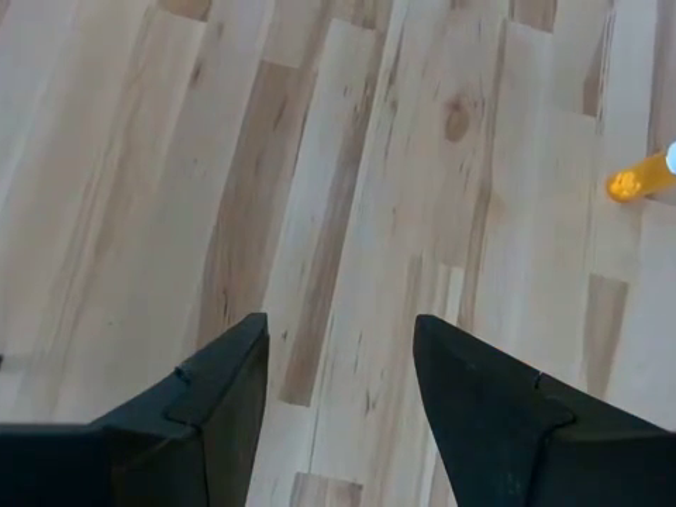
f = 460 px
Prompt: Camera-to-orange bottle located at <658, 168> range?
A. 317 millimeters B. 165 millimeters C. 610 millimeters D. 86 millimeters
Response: A.

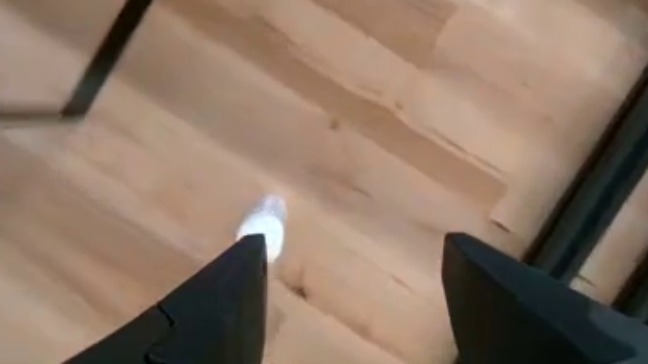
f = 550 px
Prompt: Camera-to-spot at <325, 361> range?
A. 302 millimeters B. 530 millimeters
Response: A.

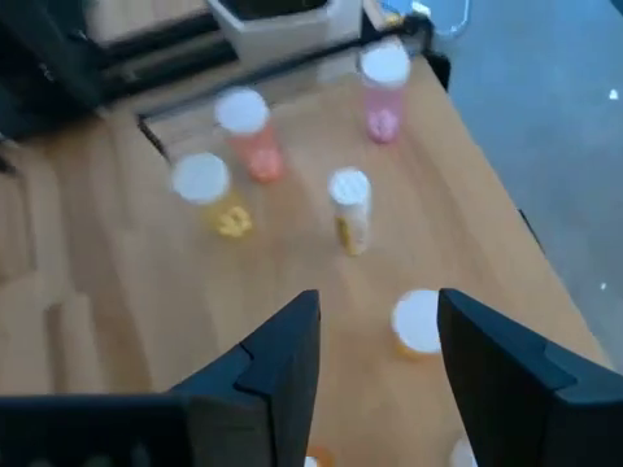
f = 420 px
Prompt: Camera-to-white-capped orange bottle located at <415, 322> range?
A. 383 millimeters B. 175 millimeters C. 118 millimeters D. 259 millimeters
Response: B.

